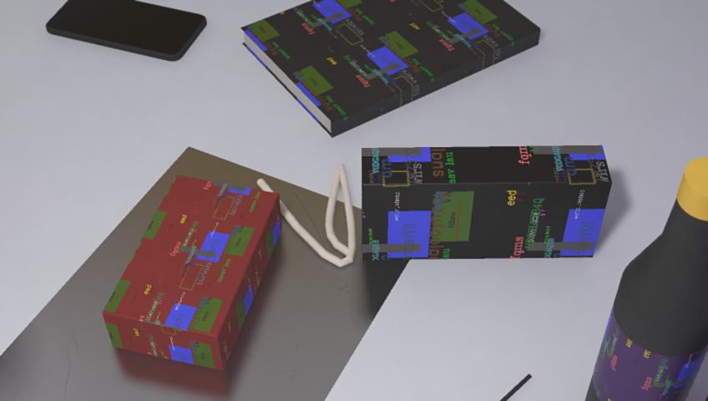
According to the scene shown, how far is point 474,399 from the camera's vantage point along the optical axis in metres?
0.683

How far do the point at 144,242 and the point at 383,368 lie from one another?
0.651 ft

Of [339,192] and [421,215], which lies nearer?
[421,215]

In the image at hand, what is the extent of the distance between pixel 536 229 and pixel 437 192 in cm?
8.7

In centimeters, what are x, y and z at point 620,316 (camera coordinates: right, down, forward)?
(15.6, 6.8, 57.9)

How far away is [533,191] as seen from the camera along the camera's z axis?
71.6 cm

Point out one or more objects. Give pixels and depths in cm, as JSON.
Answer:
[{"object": "book", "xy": [382, 52], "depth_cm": 92.0}, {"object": "box", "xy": [482, 201], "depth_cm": 72.3}]

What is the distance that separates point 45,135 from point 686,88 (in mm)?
582

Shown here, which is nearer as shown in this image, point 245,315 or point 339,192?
point 245,315

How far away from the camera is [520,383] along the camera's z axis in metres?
0.688

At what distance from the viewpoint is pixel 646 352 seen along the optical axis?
57.4 cm

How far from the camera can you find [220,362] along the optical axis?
693 mm

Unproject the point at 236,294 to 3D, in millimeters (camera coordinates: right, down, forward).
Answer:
(-83, 66, 698)

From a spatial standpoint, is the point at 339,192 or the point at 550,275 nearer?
the point at 550,275

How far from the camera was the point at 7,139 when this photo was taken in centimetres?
87.0

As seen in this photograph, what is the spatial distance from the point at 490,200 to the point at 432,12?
11.96 inches

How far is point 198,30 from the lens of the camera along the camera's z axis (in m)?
0.966

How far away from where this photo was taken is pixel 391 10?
965 millimetres
